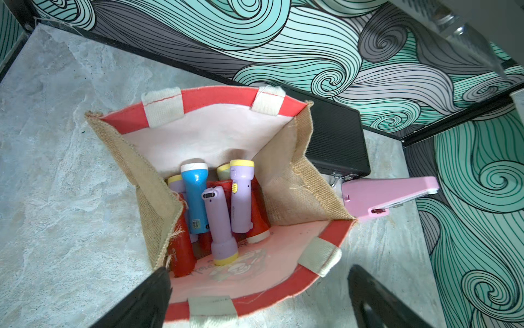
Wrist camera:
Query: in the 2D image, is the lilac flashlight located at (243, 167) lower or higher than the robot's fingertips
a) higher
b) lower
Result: a
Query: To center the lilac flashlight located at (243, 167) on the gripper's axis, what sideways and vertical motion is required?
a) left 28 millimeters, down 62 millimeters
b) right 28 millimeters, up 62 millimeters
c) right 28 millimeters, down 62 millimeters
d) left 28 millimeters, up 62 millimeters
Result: a
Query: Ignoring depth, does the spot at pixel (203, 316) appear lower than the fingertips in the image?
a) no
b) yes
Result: b
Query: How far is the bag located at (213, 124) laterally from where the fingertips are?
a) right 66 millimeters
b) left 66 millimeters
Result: b
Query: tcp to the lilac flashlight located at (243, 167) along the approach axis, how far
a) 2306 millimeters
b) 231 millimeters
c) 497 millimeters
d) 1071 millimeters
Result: b
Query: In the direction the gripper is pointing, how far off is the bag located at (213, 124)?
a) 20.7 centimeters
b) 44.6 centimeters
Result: a
